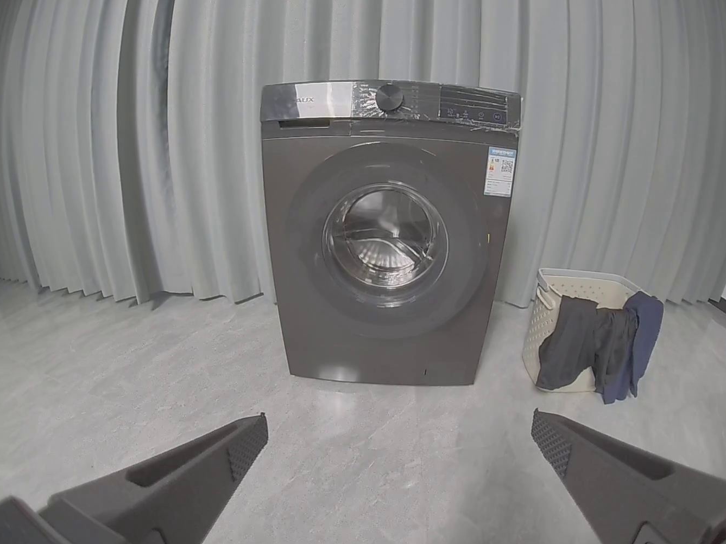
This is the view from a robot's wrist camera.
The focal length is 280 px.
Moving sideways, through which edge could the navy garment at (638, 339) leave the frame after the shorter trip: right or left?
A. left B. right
B
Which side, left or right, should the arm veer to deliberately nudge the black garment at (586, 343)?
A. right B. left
A
